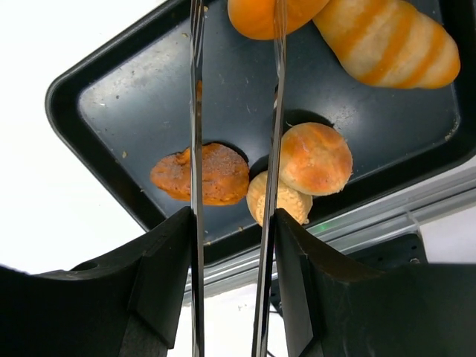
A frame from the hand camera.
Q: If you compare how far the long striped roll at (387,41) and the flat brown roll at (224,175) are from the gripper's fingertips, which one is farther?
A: the long striped roll
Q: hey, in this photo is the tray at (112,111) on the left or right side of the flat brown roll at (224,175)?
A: left
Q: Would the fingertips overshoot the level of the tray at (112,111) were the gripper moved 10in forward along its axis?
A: yes
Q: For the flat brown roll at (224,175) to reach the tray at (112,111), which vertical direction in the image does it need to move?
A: up
